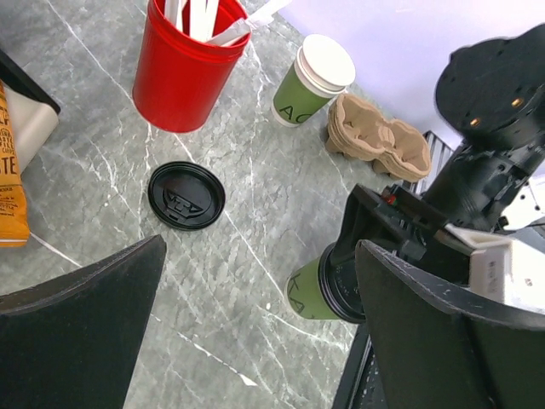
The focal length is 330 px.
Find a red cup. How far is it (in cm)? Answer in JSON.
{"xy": [182, 72], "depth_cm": 36.0}
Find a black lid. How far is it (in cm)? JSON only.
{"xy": [186, 195], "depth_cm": 40.8}
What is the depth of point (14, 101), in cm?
34.4
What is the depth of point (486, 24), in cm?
58.8
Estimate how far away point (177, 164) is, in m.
0.415
